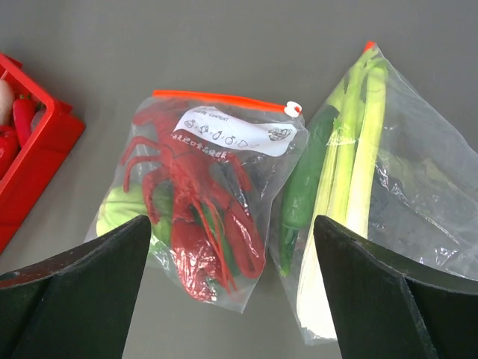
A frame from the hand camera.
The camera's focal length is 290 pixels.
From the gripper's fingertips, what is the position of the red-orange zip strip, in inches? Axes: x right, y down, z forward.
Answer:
[0.2, -5.1, 9.6]
